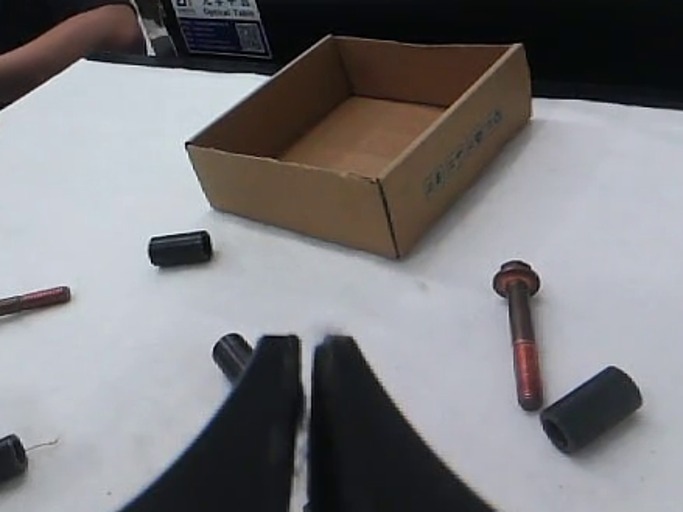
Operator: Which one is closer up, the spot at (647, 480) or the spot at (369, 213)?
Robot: The spot at (647, 480) is in front.
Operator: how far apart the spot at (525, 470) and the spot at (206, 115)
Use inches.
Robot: Around 15.1 inches, point to point.
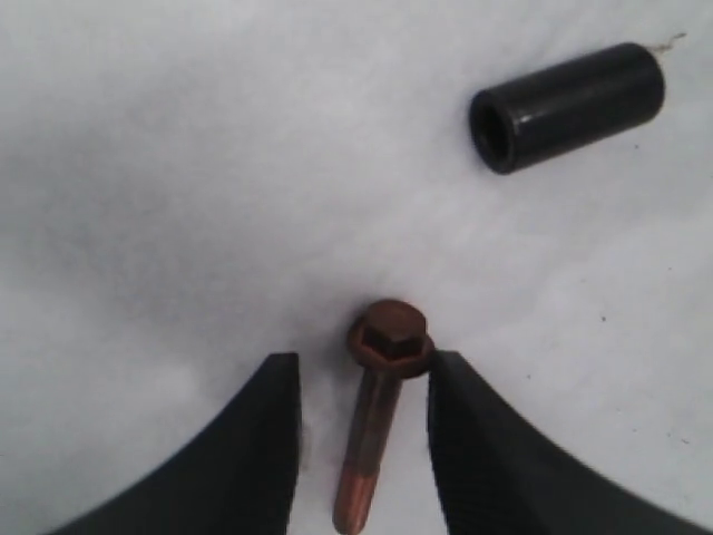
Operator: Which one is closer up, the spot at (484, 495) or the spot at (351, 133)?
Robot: The spot at (484, 495) is in front.
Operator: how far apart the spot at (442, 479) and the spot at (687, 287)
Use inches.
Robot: Around 4.0 inches, point to point.
